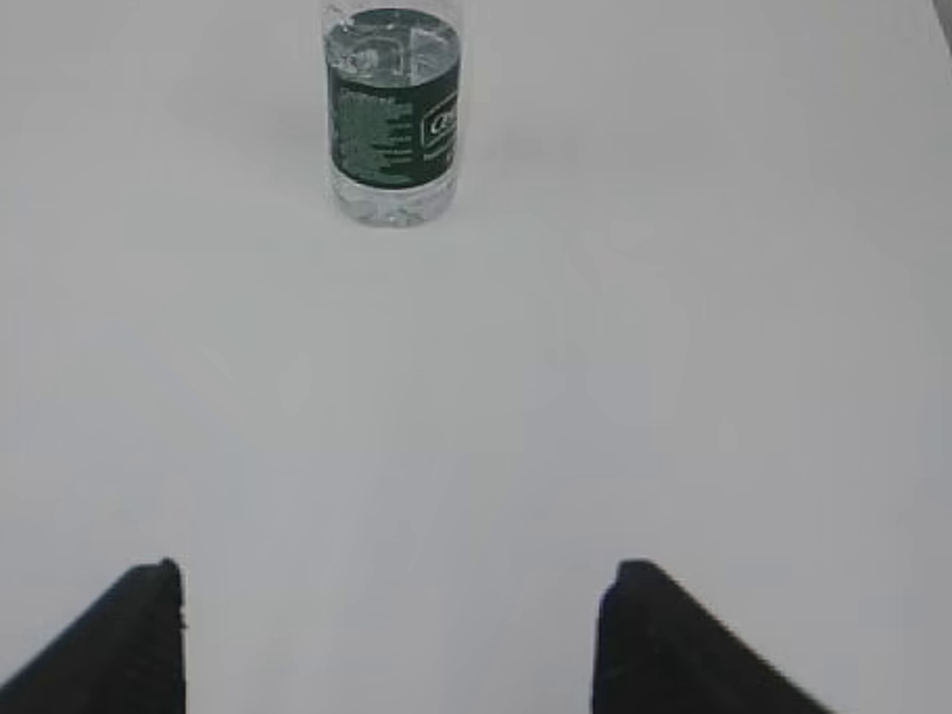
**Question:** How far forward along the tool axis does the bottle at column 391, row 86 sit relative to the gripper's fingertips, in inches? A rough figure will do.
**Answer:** 13 inches

